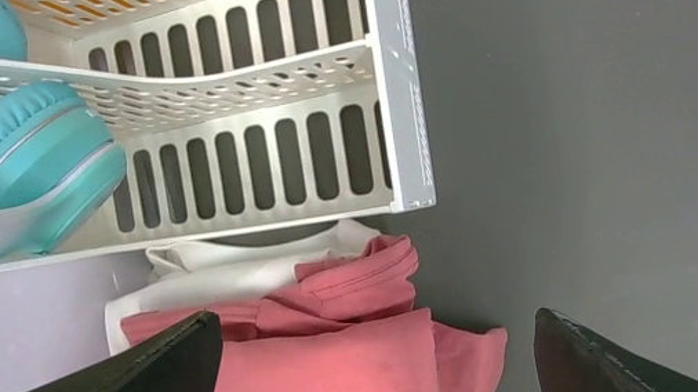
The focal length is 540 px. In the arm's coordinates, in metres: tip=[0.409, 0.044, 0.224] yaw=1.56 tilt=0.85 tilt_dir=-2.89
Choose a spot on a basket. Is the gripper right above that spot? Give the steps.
Basket: pixel (243, 54)
Spot straight below the gripper: (469, 263)
Offset right in the picture ≈ -0.152 m
Offset up in the picture ≈ 0.140 m
Picture right, in the arm's axes = (cos(yaw), sin(yaw)) = (cos(1.56), sin(1.56)) = (0.011, 1.000)
Picture up, in the arm's axes = (-sin(yaw), cos(yaw)) = (-1.000, 0.011)
Move = offset right * picture right + offset up * picture up = -0.152 * (0.011, 1.000) + 0.140 * (-1.000, 0.011) = (-0.142, -0.150) m
New position = tip + move = (0.409, 0.044) + (-0.142, -0.150) = (0.267, -0.106) m
Length of the move = sqrt((-0.142)^2 + (-0.150)^2) = 0.207 m
Lined up (within 0.02 m)? 0.207 >= 0.02, so no
